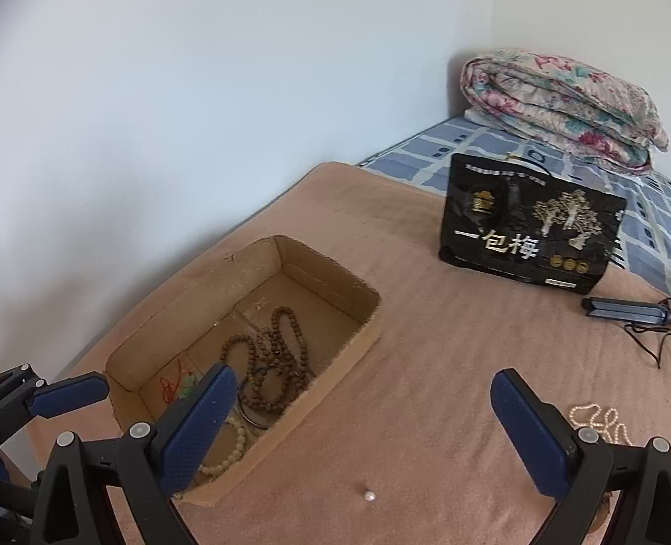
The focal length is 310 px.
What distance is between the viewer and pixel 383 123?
27.59 inches

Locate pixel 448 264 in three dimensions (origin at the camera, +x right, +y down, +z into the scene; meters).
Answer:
(0.151, -0.011, 0.394)

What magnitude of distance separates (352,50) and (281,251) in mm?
461

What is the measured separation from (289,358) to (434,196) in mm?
369

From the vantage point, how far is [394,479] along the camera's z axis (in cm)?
21.3

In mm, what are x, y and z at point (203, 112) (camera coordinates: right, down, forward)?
(-192, -227, 370)

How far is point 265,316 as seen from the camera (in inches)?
13.48

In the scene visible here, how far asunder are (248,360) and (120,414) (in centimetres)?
14.9

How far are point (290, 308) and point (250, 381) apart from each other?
0.098m

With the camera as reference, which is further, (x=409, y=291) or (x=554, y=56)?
(x=554, y=56)

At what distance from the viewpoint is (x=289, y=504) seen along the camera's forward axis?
0.668 feet

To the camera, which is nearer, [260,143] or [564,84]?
[260,143]

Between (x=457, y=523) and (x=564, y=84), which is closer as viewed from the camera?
(x=457, y=523)

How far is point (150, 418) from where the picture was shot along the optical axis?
0.255 meters

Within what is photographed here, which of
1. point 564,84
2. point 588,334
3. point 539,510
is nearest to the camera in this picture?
point 539,510

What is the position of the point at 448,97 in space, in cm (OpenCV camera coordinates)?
(38.2, -61.6, 89.6)

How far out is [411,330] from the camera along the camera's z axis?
0.324 meters

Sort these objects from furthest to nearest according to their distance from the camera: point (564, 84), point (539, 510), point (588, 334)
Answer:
point (564, 84) > point (588, 334) > point (539, 510)

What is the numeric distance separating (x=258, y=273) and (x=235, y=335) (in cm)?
8.3

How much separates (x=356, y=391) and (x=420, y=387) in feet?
0.205

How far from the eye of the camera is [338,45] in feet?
1.581

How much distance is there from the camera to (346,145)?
63.7cm

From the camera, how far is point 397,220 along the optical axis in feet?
1.545
